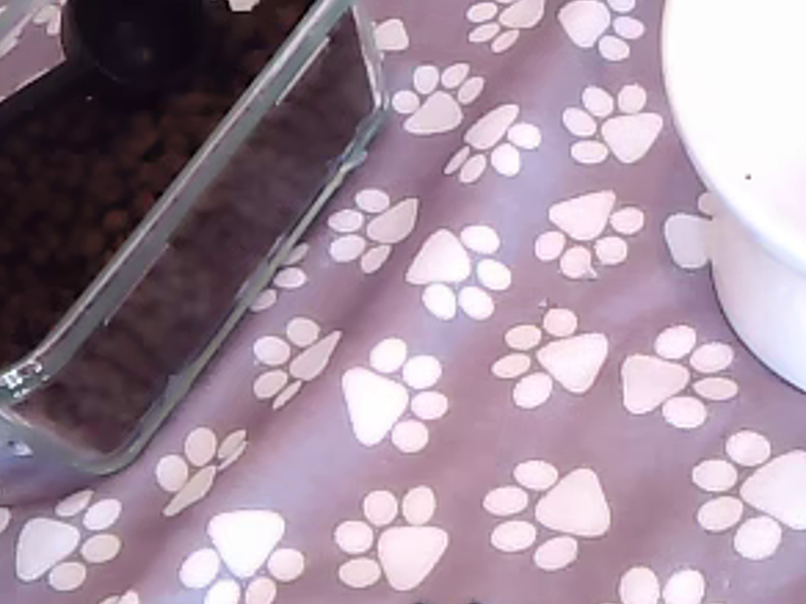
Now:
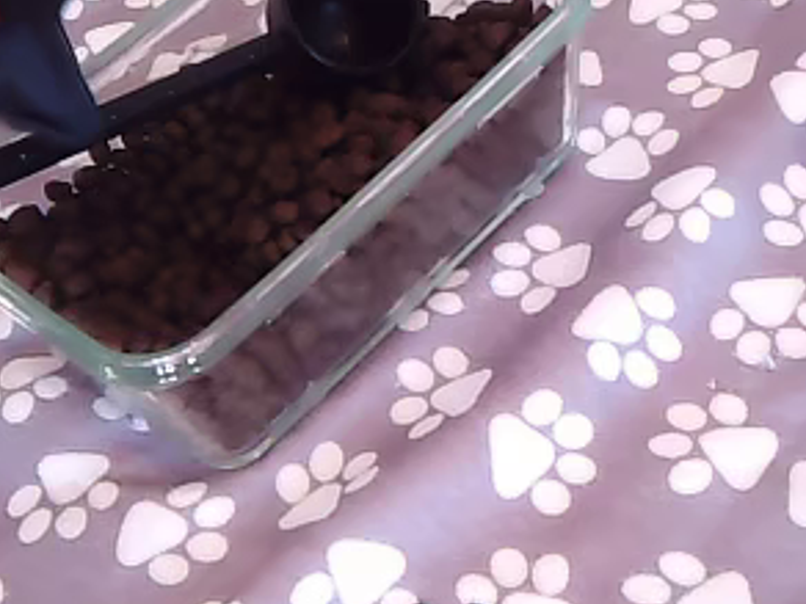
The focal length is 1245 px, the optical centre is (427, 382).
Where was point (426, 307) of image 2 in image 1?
[273, 285]
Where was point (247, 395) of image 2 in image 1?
[107, 397]
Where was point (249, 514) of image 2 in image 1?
[135, 509]
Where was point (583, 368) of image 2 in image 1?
[422, 311]
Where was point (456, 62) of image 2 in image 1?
[256, 50]
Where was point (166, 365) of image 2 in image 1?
[15, 378]
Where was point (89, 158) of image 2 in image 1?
out of view
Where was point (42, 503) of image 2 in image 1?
out of view
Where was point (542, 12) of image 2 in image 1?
out of view
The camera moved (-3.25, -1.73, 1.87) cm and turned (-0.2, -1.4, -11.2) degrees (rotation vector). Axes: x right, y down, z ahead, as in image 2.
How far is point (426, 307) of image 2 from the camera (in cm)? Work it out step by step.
Match in image 1: (273, 285)
Lens distortion: small
Without the rotation = (273, 285) rotated by (0.2, 1.4, 11.2) degrees = (326, 256)
Shift in x = 326 - 426 = -100 px
Pixels from centre = 326 - 427 = -101 px
Depth = (focal length · move right - pixels from centre · move ahead) / shift = (1245 · (-3.25) - (-101) · 1.87) / (-100) = (-4046.25 - (-188.87)) / (-100) = -3857.38 / (-100) = 38.6 cm
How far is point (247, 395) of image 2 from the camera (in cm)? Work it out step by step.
Match in image 1: (107, 397)
Lens distortion: small
Without the rotation = (107, 397) rotated by (0.2, 1.4, 11.2) degrees = (143, 333)
Shift in x = 143 - 247 = -104 px
Pixels from centre = 143 - 427 = -284 px
Depth = (focal length · move right - pixels from centre · move ahead) / shift = (1245 · (-3.25) - (-284) · 1.87) / (-104) = (-4046.25 - (-531.08)) / (-104) = -3515.17 / (-104) = 33.8 cm
